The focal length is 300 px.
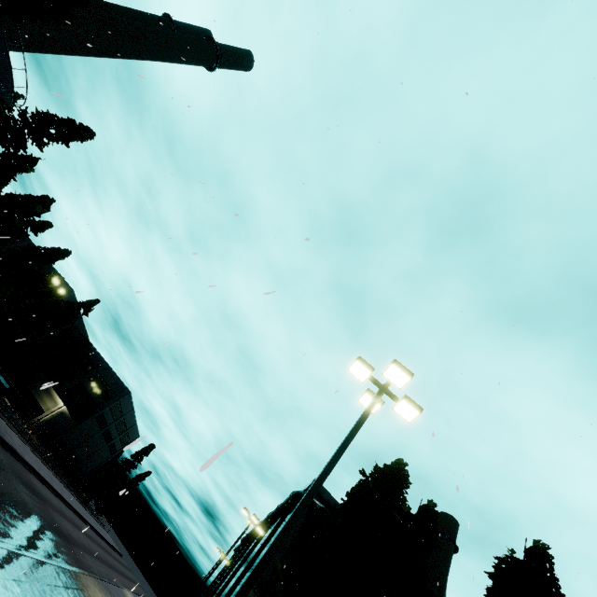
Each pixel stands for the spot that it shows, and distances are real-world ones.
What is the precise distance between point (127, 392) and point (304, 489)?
48.0 metres

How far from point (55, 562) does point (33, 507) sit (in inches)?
273

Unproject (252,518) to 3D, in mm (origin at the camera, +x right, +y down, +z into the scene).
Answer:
(-3739, 17789, 24172)

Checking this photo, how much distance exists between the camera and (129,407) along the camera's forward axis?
64.8 meters

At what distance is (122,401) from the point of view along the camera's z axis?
61.4 m

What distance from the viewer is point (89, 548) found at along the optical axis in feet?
103

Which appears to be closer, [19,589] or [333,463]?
[333,463]

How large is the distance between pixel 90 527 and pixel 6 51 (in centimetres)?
6060

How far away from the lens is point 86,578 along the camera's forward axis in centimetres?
1967

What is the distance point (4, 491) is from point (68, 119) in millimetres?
30826

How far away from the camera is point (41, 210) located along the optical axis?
46.1 metres

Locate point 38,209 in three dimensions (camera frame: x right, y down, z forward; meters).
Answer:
(-40.12, -13.76, 46.09)

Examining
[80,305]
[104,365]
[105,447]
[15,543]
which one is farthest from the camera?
[105,447]

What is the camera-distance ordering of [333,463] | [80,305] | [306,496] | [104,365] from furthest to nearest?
[104,365] > [80,305] > [333,463] > [306,496]

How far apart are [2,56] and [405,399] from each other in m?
41.1

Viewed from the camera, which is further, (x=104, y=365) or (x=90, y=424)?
(x=104, y=365)

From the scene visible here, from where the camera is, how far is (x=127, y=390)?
61.1 metres

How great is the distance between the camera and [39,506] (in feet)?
71.8

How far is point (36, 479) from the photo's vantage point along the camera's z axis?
2795 cm

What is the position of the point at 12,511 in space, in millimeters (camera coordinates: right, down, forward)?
(-14607, 10889, 15250)

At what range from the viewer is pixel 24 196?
44.4 meters

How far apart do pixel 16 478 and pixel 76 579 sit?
854 cm

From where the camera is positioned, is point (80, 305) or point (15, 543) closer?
point (15, 543)
